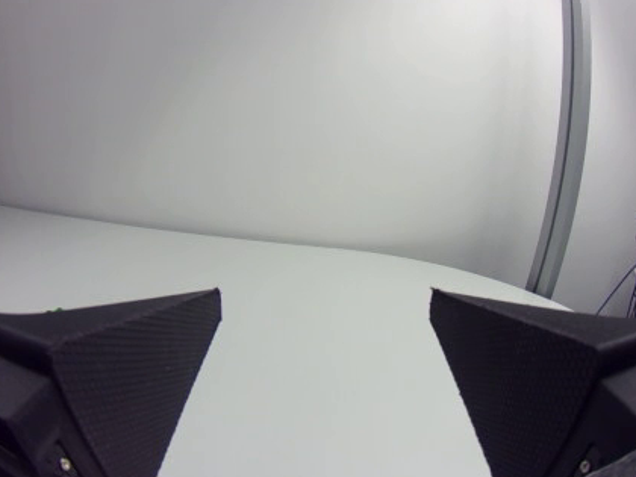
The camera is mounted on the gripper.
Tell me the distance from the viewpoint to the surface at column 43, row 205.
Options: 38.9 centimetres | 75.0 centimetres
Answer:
75.0 centimetres
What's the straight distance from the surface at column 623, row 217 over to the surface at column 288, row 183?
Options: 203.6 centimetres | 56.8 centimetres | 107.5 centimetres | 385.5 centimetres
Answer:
107.5 centimetres
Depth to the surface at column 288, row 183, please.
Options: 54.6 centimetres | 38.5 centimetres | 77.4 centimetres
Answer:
77.4 centimetres
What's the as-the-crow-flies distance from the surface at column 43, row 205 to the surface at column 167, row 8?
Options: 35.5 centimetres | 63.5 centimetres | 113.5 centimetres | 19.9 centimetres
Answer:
63.5 centimetres
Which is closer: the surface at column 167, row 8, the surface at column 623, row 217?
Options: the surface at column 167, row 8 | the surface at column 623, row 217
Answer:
the surface at column 167, row 8
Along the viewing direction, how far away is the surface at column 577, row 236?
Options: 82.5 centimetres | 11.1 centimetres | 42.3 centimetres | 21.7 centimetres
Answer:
82.5 centimetres
